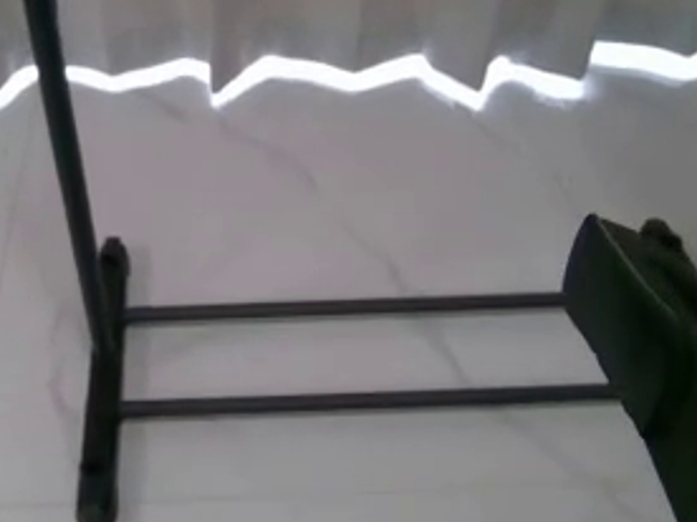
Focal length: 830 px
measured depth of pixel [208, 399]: 915 millimeters
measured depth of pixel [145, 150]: 1241 millimeters
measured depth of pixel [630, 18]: 1485 millimeters
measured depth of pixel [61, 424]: 871 millimeters
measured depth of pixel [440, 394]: 959 millimeters
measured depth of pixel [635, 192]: 1278 millimeters
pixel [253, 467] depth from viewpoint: 864 millimeters
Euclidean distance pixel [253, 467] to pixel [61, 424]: 220 millimeters
